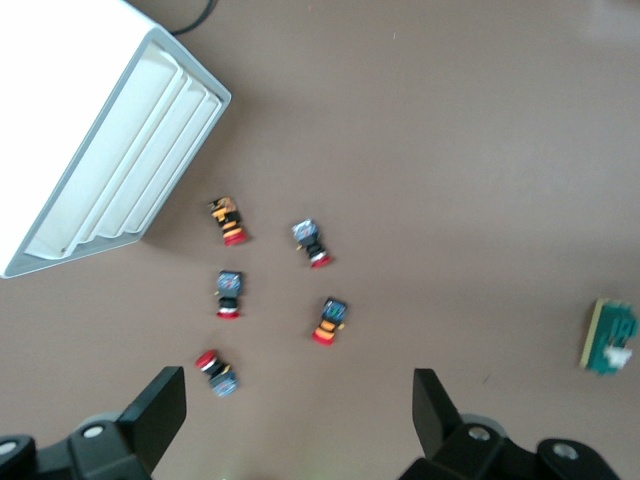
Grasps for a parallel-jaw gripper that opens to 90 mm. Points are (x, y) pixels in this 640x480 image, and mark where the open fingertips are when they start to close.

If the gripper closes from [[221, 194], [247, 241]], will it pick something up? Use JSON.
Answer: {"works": true}

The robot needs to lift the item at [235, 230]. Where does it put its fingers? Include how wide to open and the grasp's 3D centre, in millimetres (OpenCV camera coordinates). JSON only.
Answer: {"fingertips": [[216, 225], [244, 212]], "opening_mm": 52, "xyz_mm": [-152, -42, 639]}

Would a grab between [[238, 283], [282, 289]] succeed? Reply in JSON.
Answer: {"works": false, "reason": "finger_hits_object"}

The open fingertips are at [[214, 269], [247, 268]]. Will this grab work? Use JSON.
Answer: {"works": false, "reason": "slips"}

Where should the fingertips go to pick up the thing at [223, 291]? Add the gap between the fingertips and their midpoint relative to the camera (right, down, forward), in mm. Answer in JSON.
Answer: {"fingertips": [[215, 292], [246, 294]], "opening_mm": 53, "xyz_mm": [-157, 84, 659]}

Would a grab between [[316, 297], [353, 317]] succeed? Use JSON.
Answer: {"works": true}

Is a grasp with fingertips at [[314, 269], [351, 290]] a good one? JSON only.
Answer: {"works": false, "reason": "misses"}

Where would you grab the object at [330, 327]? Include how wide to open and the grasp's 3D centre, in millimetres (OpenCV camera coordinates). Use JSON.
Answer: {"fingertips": [[315, 314], [345, 325]], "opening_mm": 54, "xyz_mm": [12, 129, 665]}

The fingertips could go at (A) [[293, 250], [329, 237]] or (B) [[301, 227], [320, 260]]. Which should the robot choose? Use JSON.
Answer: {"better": "A", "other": "too_narrow"}

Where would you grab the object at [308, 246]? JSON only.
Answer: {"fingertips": [[297, 249], [325, 237]]}

